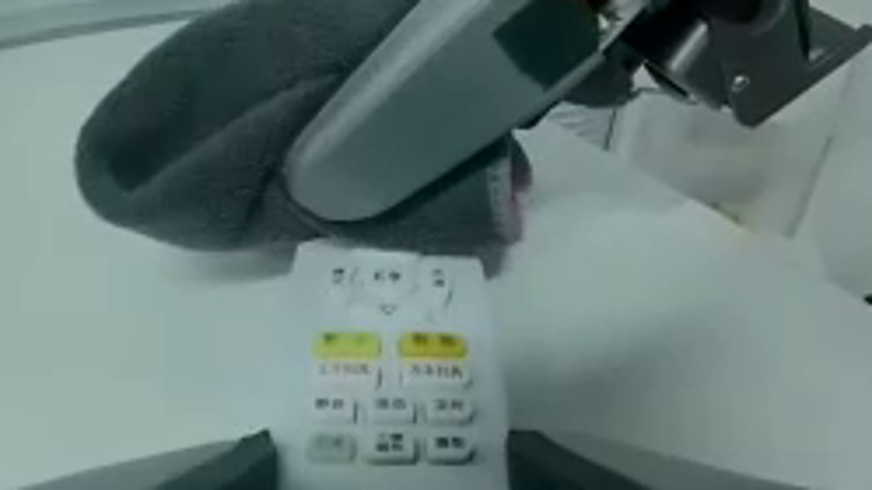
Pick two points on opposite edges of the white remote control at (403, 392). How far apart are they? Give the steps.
True span: about 4.4 cm
Endpoints: (288, 392), (506, 392)
Span in pixels = 506 - 288 = 218 px
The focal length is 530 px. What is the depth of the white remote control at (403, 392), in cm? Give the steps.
Distance = focal length * true span / span in pixels = 530 * 4.4 / 218 = 10.7 cm
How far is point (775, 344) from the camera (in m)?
0.140
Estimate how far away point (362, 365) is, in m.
0.106
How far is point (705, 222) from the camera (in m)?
0.201
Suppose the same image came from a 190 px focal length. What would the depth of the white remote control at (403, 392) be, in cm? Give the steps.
Distance = focal length * true span / span in pixels = 190 * 4.4 / 218 = 3.8 cm
